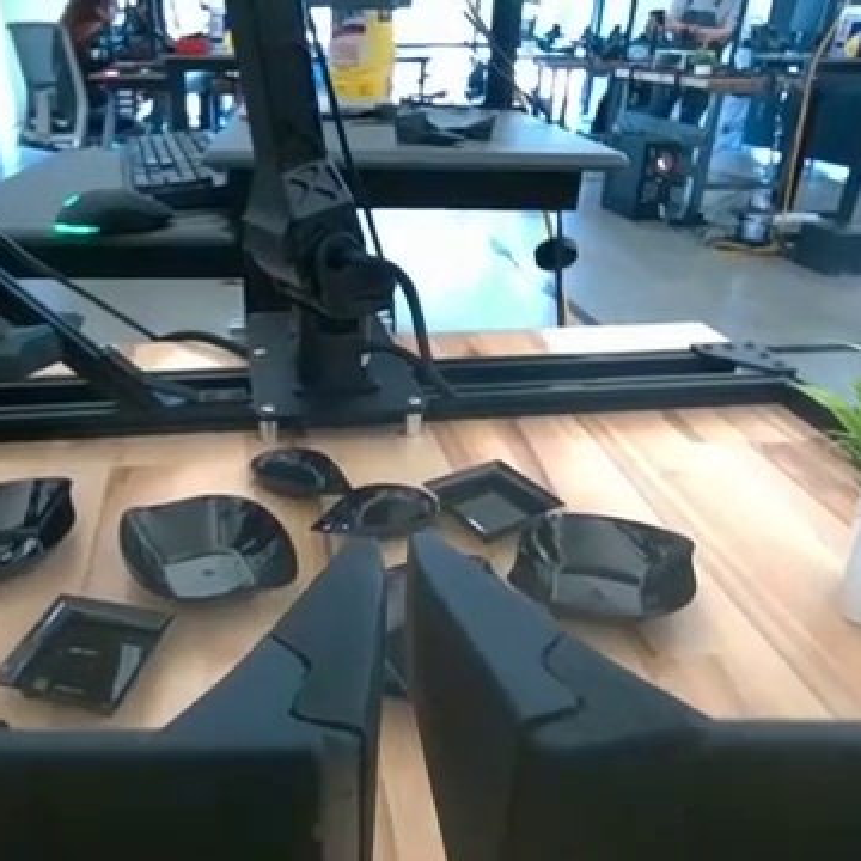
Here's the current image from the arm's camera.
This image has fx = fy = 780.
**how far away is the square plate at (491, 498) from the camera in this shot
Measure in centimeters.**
Approximately 47.9cm

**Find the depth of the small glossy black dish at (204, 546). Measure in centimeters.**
Approximately 42.3cm

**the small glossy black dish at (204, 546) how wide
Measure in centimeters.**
Approximately 8.6cm

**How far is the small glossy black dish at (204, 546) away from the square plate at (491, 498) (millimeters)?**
Approximately 179mm

